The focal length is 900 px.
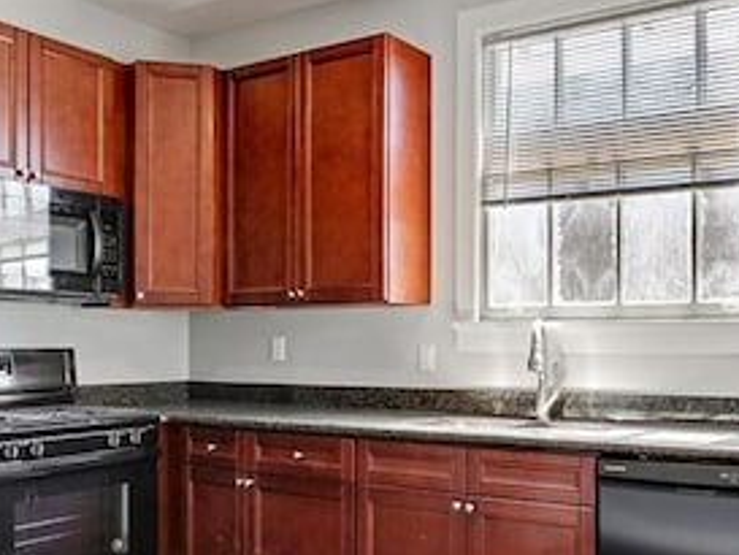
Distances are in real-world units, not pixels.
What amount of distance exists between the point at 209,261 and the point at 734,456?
248cm

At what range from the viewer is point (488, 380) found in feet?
11.8

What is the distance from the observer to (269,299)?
394 cm

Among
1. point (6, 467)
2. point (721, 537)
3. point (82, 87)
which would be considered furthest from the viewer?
point (82, 87)

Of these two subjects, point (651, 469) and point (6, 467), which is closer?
point (651, 469)

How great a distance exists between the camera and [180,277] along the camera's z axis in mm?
4038

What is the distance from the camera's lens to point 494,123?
3.70 metres

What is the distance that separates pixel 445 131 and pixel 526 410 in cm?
122

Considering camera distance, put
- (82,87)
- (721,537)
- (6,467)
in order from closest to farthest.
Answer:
1. (721,537)
2. (6,467)
3. (82,87)

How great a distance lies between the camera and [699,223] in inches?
124

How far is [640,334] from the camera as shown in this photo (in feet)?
10.4

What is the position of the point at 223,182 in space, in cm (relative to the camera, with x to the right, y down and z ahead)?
(-63, -41, 411)

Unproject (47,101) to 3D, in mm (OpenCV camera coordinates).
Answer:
(-1268, -692, 3809)

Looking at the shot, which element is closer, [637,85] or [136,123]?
[637,85]

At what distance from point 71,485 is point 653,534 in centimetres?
213

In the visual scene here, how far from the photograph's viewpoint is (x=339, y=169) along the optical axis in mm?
3708

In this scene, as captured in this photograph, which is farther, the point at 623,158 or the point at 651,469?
the point at 623,158

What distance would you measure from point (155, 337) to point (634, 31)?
2649mm

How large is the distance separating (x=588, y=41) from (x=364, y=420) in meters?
1.70

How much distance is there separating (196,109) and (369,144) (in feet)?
2.98

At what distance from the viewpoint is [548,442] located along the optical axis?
107 inches

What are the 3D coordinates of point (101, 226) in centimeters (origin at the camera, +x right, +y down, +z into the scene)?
(-109, -20, 387)

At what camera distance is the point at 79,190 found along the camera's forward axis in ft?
12.7
